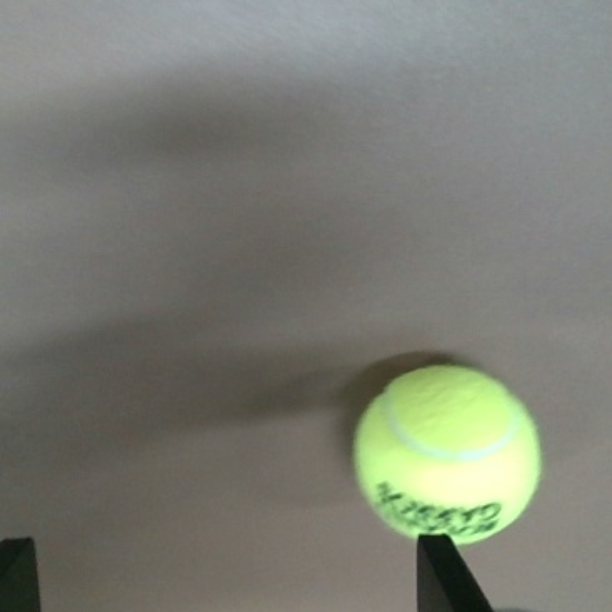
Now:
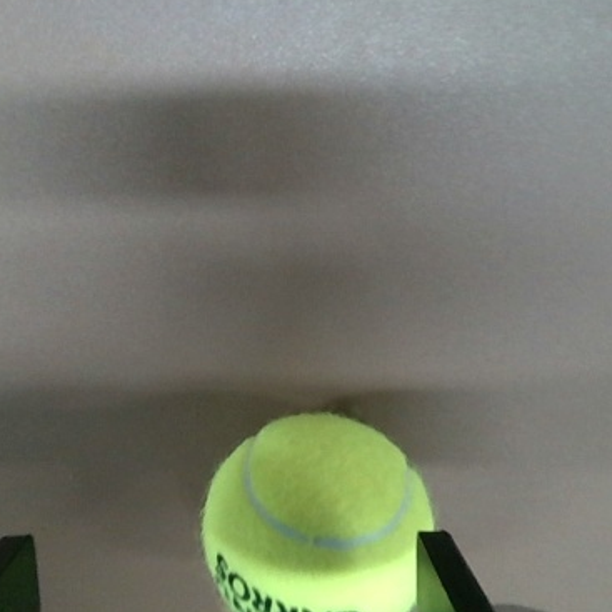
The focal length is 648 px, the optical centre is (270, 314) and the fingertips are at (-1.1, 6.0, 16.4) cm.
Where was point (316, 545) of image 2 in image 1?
[459, 461]
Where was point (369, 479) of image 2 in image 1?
[483, 407]
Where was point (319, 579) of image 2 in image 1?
[466, 484]
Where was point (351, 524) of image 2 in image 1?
[479, 442]
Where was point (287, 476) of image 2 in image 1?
[425, 416]
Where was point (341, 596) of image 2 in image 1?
[483, 493]
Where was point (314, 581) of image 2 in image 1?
[462, 486]
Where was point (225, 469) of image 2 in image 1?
[371, 421]
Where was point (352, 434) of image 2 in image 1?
[462, 376]
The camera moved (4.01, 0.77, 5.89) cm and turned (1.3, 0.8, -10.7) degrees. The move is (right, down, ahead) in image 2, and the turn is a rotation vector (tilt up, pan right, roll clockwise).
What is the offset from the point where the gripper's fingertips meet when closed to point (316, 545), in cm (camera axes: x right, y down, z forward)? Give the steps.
In image 1: (459, 461)
Lens distortion: small
Corrected for the turn = (459, 461) rotated by (-1.3, -0.8, 10.7) degrees = (418, 508)
Parallax in x = 418 - 316 = 102 px
Pixels from centre = 418 - 270 = 148 px
Depth = (focal length * move right - pixels from centre * move ahead) / parallax = (648 * 4.01 - 148 * 5.89) / 102 = (2598.48 - 871.72) / 102 = 1726.76 / 102 = 16.9 cm
Right of the camera = (x - centre x) * depth / focal length = (316 - 270) * 16.9 / 648 = 1.2 cm
Down from the camera = (y - centre y) * depth / focal length = (545 - 314) * 16.9 / 648 = 6.0 cm
From the fingertips = (right, down, depth) - fingertips = (1.2, 6.0, 16.9) - (-1.1, 6.0, 16.4) = (2.3, 0.0, 0.5) cm
Between the fingers? maybe
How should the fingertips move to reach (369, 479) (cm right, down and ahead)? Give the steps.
In image 1: (483, 407)
Lens distortion: small
Corrected for the turn = (483, 407) rotated by (-1.3, -0.8, 10.7) degrees = (452, 459)
Parallax in x = 452 - 369 = 83 px
Pixels from centre = 452 - 270 = 182 px
Depth = (focal length * move right - pixels from centre * move ahead) / parallax = (648 * 4.01 - 182 * 5.89) / 83 = (2598.48 - 1071.98) / 83 = 1526.5 / 83 = 18.4 cm
Right of the camera = (x - centre x) * depth / focal length = (369 - 270) * 18.4 / 648 = 2.8 cm
Down from the camera = (y - centre y) * depth / focal length = (479 - 314) * 18.4 / 648 = 4.7 cm
From the fingertips = (right, down, depth) - fingertips = (2.8, 4.7, 18.4) - (-1.1, 6.0, 16.4) = (3.9, -1.3, 2.0) cm
Between the fingers? no
